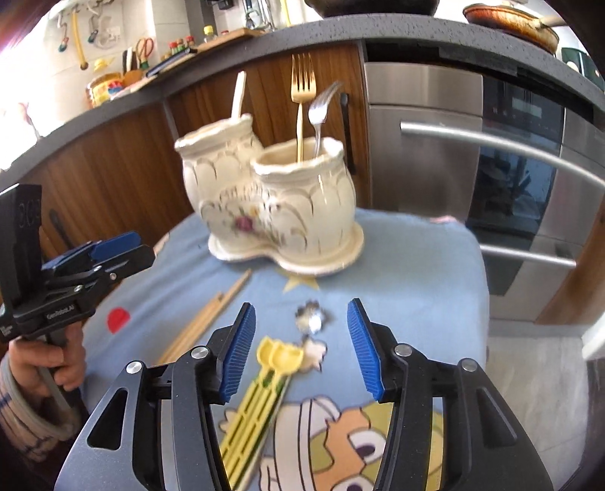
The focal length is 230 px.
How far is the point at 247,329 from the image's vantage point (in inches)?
4.01

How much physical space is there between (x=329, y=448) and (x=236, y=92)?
327mm

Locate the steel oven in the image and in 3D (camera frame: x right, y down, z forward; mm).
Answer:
(473, 170), at (303, -135, 317)

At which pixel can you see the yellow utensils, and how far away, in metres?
[265, 393], 0.142 metres

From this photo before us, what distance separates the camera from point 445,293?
0.610ft

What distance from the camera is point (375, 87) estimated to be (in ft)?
0.99

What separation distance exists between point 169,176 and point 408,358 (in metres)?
0.63

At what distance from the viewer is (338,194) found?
7.11 inches

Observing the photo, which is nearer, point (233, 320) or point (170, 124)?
point (233, 320)

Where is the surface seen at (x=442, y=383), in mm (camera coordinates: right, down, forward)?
(48, 47, 59)

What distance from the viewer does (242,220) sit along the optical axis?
0.21 metres

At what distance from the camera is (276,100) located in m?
0.38

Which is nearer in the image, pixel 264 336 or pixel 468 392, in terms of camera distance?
pixel 468 392

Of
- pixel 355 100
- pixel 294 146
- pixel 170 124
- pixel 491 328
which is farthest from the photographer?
pixel 491 328

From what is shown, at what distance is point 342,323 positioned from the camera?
0.19 m

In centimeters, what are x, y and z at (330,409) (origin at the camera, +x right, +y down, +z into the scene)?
(1.9, 11.4, 13.2)

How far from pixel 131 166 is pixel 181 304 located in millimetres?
401

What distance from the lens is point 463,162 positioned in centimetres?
31.9

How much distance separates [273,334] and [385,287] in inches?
4.40
